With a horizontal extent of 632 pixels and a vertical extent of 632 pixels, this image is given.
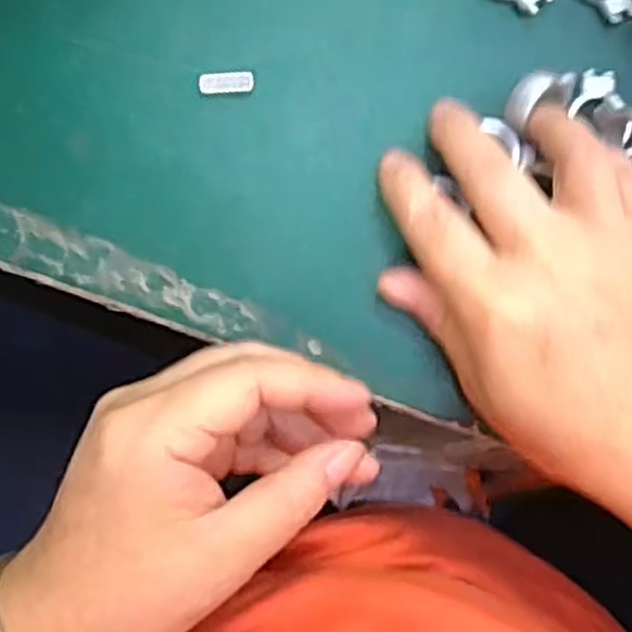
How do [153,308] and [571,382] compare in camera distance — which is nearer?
[571,382]

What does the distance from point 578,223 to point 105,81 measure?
0.184 metres

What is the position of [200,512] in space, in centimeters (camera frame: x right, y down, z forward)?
(-3.3, 5.8, 26.2)

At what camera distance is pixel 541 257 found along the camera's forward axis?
0.257 meters

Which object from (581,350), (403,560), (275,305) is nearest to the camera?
(581,350)

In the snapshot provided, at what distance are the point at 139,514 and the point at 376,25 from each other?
19.4 centimetres

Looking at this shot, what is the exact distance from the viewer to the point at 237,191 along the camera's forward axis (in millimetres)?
316

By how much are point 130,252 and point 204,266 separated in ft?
0.090

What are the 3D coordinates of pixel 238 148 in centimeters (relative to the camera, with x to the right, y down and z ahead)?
(-2.9, -6.4, 31.5)

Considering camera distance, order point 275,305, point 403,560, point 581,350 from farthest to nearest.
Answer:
point 403,560 > point 275,305 > point 581,350

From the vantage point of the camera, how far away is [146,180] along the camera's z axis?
31.7 cm

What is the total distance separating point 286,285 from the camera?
0.314 m

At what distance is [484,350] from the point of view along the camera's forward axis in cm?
26.5

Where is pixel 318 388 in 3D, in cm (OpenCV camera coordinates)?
(0.2, 2.3, 27.3)

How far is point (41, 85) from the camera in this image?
318mm

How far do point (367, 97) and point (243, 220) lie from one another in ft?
0.221

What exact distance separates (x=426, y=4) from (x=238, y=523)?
0.661ft

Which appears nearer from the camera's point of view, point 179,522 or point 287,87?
point 179,522

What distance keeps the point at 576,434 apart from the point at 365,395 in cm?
7.1

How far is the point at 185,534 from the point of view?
25.8cm

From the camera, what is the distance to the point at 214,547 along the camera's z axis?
261mm

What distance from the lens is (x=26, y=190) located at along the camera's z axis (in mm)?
318

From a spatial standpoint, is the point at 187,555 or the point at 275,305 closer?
the point at 187,555
